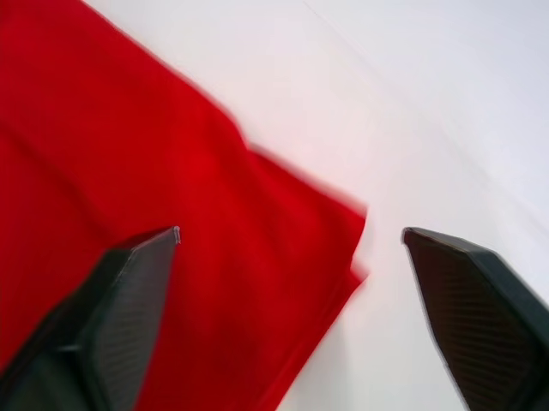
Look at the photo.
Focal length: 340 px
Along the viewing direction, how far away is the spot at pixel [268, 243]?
5.5 in.
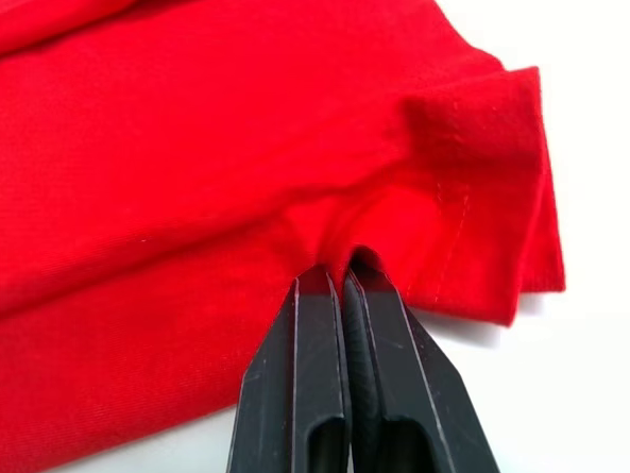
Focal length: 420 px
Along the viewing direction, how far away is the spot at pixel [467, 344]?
3.9 in.
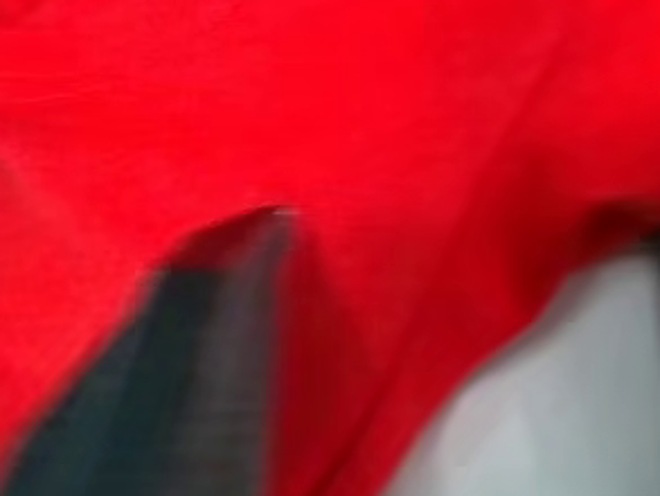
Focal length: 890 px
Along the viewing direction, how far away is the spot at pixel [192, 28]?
4.8 in.
